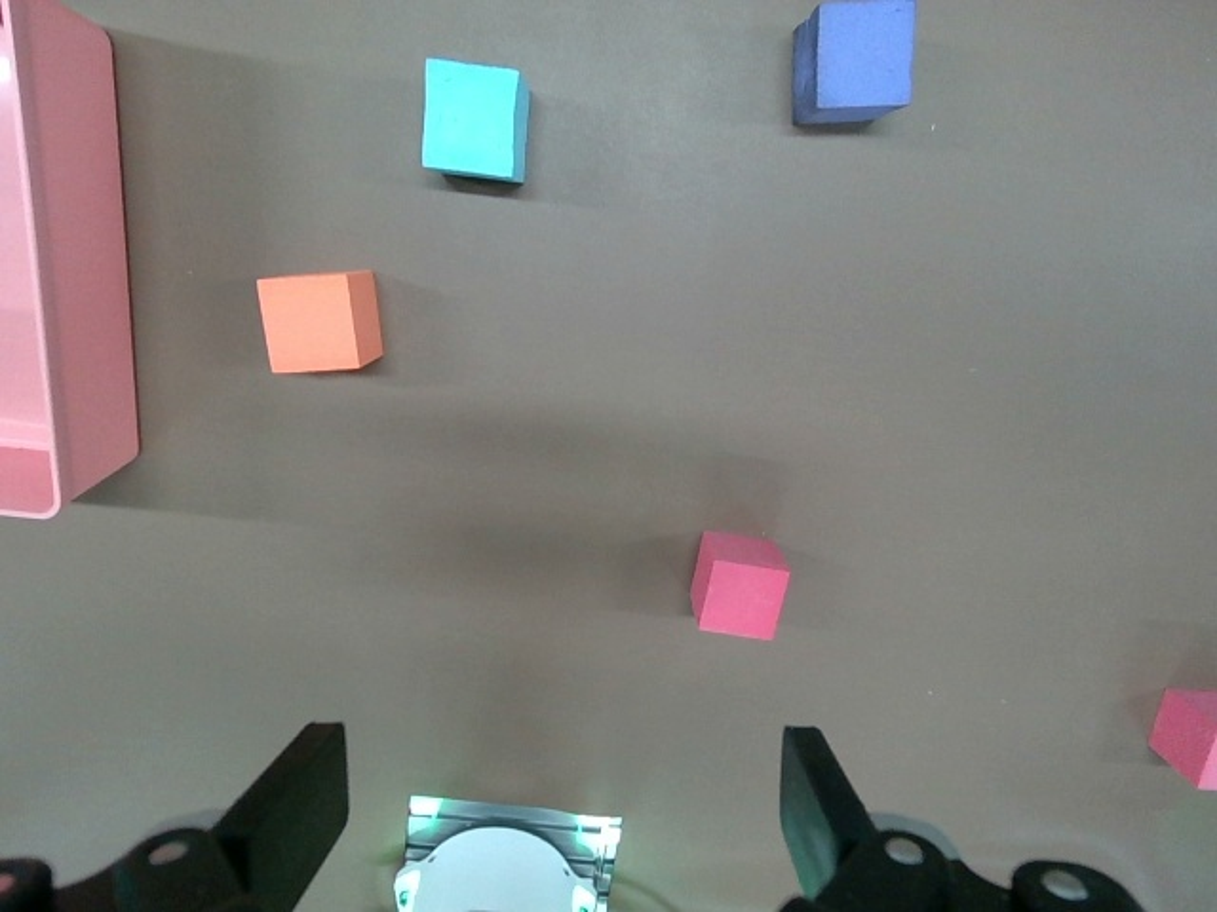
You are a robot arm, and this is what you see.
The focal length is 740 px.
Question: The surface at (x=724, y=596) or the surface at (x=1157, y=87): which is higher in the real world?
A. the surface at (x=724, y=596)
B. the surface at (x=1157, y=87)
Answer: A

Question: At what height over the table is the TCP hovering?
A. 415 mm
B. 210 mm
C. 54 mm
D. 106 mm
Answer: A

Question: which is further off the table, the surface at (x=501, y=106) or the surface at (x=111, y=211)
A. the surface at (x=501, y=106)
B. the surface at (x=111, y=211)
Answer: A

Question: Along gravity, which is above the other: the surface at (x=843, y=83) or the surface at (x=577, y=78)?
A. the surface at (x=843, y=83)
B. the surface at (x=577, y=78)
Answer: A

